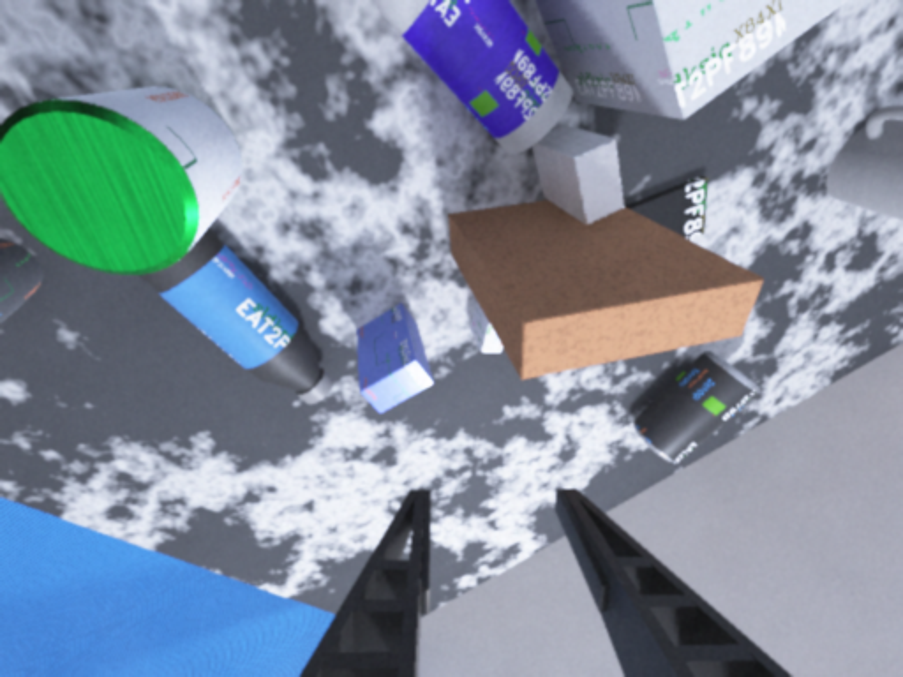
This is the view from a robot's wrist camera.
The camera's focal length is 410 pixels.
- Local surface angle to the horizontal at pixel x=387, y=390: 1°
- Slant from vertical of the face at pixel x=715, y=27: 90°
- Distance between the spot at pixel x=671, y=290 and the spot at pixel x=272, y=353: 0.26 metres
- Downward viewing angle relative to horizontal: 54°
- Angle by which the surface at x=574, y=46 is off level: 90°
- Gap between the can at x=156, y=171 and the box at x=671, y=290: 0.15 metres
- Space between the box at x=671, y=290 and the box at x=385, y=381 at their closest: 0.06 metres
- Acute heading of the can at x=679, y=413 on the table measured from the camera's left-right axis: 56°
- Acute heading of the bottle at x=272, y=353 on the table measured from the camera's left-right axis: 62°
